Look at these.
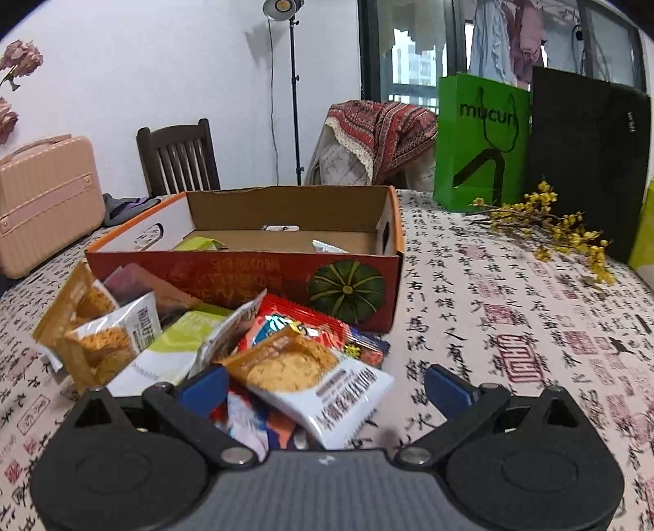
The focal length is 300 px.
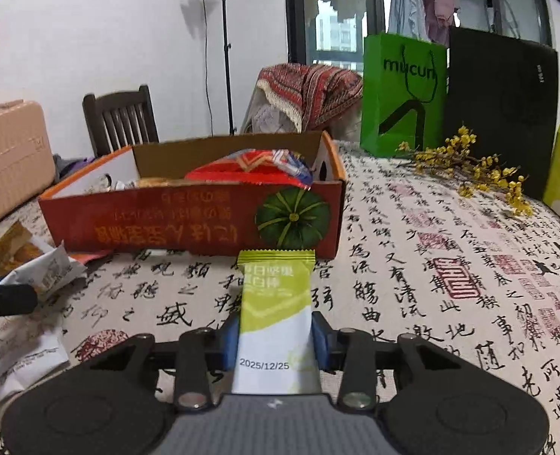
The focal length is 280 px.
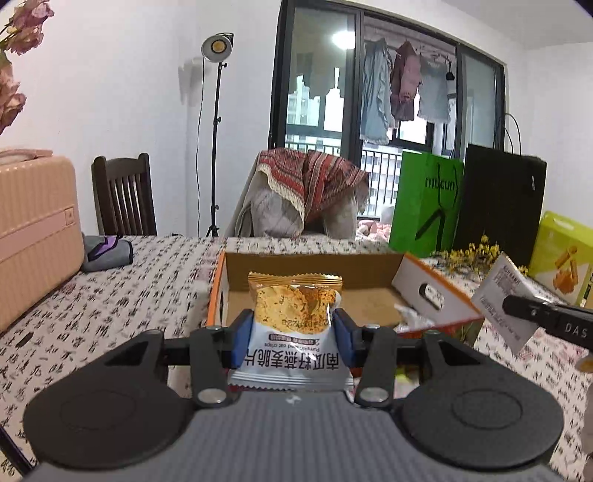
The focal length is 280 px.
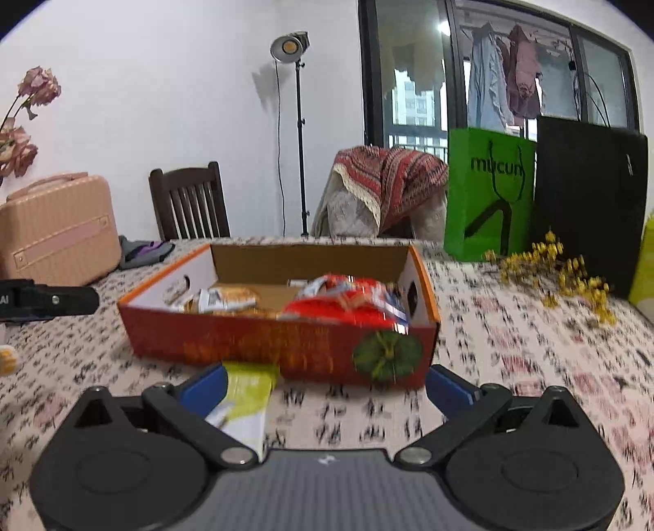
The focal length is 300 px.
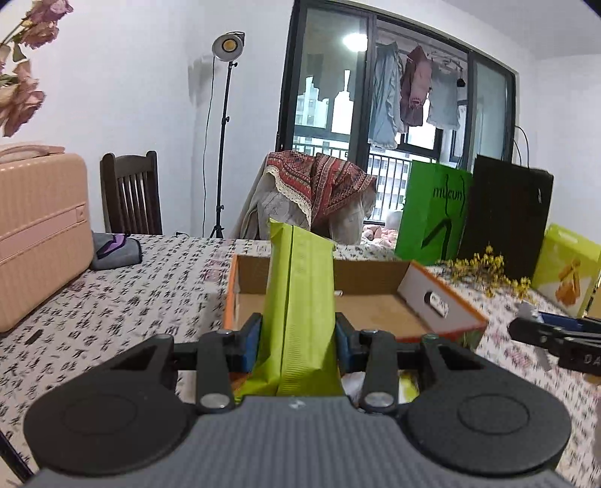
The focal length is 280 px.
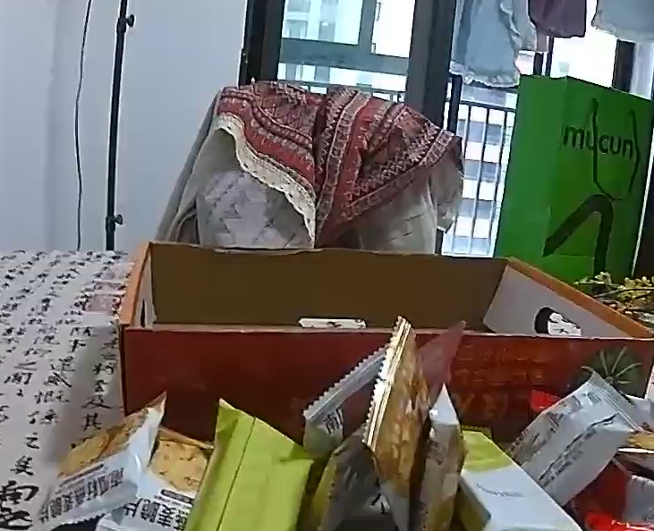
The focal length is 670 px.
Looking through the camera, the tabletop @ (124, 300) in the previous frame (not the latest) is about 15.5in away.
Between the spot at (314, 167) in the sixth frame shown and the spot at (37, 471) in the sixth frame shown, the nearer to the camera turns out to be the spot at (37, 471) in the sixth frame shown.
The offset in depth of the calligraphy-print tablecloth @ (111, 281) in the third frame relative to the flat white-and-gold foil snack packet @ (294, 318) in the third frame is 11.6in.
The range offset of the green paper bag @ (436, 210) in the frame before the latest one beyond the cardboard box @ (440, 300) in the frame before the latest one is 9.2in.
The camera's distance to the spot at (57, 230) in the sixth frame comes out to 77.5in.
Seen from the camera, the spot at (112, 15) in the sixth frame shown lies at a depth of 70.1in.
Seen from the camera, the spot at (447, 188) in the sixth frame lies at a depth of 58.2in.
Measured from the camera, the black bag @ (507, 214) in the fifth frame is 23.9in away.
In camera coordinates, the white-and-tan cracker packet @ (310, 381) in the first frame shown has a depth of 6.0in.
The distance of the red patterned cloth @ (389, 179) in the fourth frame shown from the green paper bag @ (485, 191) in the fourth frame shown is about 25.4in.
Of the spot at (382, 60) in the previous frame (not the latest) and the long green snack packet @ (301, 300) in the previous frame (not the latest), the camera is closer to the long green snack packet @ (301, 300) in the previous frame (not the latest).
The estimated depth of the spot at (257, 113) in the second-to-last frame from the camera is 68.4in.
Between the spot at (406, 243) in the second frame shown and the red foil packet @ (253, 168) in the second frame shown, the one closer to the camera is the red foil packet @ (253, 168) in the second frame shown.
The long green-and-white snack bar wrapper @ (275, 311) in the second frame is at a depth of 5.3in.
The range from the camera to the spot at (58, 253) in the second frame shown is 5.8in.
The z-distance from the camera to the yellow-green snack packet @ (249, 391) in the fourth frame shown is 9.3in.
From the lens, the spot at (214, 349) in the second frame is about 3.5in away.
